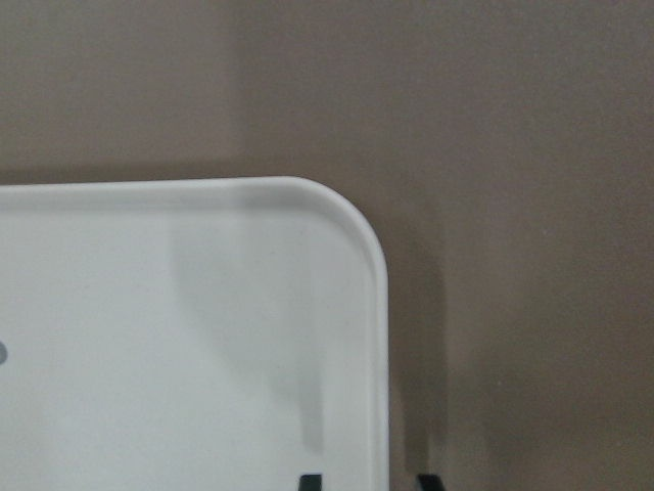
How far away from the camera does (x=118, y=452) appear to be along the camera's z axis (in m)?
0.193

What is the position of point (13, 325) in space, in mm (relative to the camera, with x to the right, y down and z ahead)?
(-135, 35, 202)

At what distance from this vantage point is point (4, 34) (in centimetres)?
21.2

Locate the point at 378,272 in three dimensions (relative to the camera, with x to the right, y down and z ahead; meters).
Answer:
(0.017, 0.010, 0.159)

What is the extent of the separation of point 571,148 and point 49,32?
0.212 meters

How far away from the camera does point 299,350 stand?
17.7cm

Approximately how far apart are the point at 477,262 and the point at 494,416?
0.174 feet

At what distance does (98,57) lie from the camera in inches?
7.70

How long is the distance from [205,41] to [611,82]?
13.7 centimetres

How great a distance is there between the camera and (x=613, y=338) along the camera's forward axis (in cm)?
14.3

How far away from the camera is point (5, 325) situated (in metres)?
0.202

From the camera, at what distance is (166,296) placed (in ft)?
0.617

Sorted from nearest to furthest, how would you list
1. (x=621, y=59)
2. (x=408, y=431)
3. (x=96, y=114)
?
(x=621, y=59), (x=408, y=431), (x=96, y=114)

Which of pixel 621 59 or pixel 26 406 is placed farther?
pixel 26 406

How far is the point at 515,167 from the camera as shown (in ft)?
0.480

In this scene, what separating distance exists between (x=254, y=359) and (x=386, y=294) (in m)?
0.059

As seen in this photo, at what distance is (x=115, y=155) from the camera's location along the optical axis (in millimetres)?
199

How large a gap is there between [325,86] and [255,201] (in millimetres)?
47

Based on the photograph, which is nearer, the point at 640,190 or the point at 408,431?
the point at 640,190

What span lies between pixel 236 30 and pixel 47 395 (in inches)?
6.61

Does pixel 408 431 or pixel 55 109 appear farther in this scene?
pixel 55 109

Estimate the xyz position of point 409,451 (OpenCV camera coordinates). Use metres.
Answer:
(0.029, 0.075, 0.170)

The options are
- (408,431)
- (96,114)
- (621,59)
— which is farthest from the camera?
(96,114)
